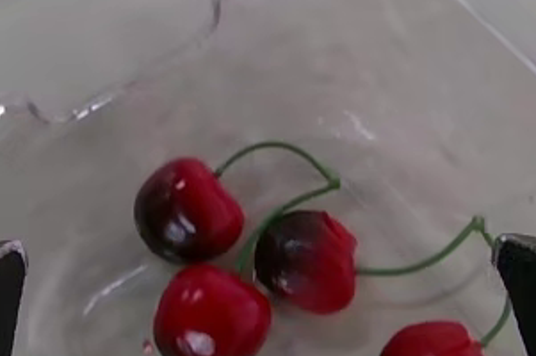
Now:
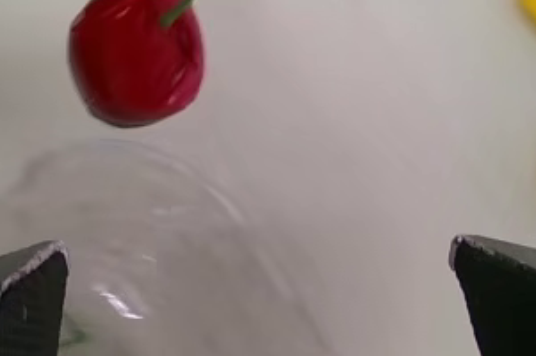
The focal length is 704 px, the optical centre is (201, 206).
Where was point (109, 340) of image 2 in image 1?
[339, 172]
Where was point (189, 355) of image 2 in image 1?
[432, 173]
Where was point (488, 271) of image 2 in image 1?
on the gripper
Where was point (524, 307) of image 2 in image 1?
on the gripper
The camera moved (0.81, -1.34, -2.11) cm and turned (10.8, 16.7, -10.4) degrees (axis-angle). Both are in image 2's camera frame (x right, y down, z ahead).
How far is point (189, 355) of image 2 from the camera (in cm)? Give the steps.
Match in image 1: (432, 173)
Lens distortion: small
Without the rotation = (432, 173) rotated by (-10.8, -16.7, 10.4) degrees = (211, 328)
Disparity in y = 328 - 355 = -27 px
Pixels from centre = 328 - 206 = 122 px
Depth = (focal length * move down - pixels from centre * move ahead) / disparity = (704 * (-1.34) - 122 * (-2.11)) / (-27) = (-943.36 - (-257.42)) / (-27) = -685.94 / (-27) = 25.4 cm
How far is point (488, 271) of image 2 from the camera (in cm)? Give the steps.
Match in image 1: it moves with the camera, so can't triangulate
Depth ≈ 9.2 cm
